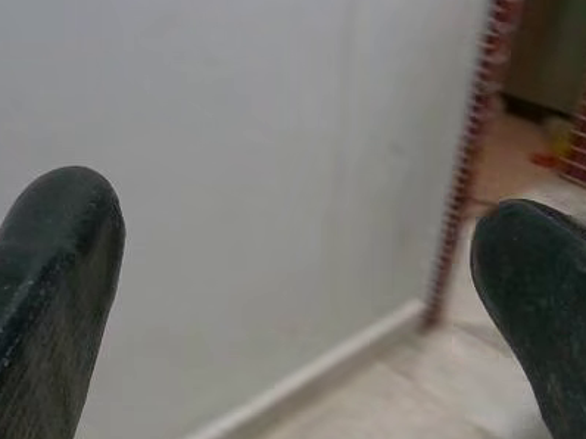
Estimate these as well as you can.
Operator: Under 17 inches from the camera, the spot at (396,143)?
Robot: no
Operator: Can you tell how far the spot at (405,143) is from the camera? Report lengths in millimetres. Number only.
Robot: 923
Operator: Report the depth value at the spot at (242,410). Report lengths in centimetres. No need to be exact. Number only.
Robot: 94
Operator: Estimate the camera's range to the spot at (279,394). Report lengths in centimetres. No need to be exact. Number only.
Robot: 97
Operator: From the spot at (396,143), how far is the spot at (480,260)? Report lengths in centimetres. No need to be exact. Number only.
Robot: 82
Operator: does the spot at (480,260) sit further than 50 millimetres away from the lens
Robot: yes
